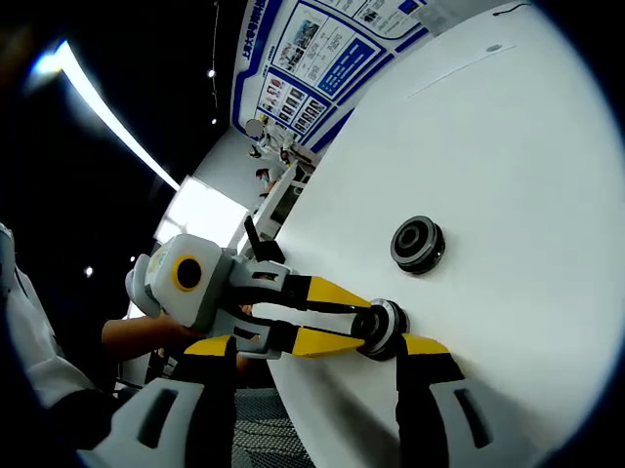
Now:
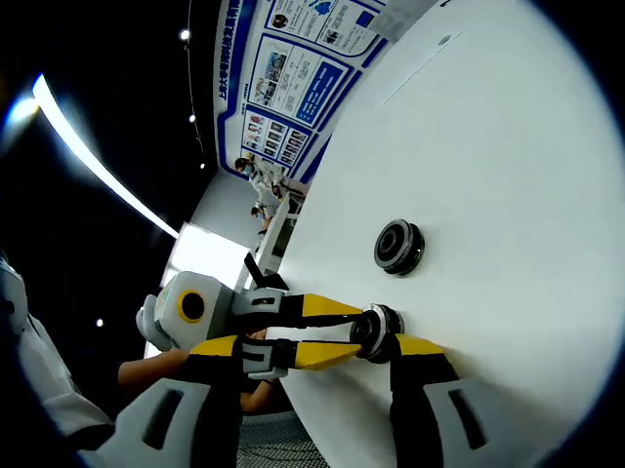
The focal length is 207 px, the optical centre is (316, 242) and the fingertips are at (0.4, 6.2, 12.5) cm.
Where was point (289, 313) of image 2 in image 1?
[292, 294]
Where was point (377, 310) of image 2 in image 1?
[387, 307]
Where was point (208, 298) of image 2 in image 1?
[206, 266]
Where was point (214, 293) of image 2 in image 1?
[212, 261]
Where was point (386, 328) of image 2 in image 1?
[394, 327]
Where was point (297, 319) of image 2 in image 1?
[300, 301]
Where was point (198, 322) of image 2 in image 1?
[192, 291]
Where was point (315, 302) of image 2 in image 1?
[323, 287]
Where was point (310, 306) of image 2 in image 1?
[316, 290]
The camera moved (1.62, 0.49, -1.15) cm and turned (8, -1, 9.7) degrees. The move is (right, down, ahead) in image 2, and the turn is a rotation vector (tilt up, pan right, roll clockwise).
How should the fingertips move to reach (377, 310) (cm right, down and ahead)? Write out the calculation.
In image 1: (387, 307)
Lens distortion: small
With the camera's turn undone = (387, 307) rotated by (-8, 1, -9.7) degrees = (408, 327)
Parallax in x = 408 - 377 = 31 px
Pixels from centre = 408 - 316 = 92 px
Depth = (focal length · move right - pixels from centre · move ahead) / parallax = (207 · 1.62 - 92 · (-1.15)) / 31 = (335.34 - (-105.8)) / 31 = 441.14 / 31 = 14.2 cm
Right of the camera ≈ 4.5 cm
Down from the camera ≈ 5.0 cm
From the fingertips = (right, down, depth) - fingertips = (4.5, 5.0, 14.2) - (0.4, 6.2, 12.5) = (4.1, -1.2, 1.7) cm
Would the fingertips close on that exact spot? no
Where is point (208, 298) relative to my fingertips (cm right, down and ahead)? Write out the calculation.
In image 1: (206, 266)
Lens distortion: too large to triangulate
Depth by eye ≈ 14.7 cm
Right of the camera ≈ -8.8 cm
Down from the camera ≈ 4.6 cm
From the fingertips = (right, down, depth) - fingertips = (-8.8, 4.6, 14.7) - (0.4, 6.2, 12.5) = (-9.2, -1.6, 2.2) cm
Would the fingertips close on that exact spot? no
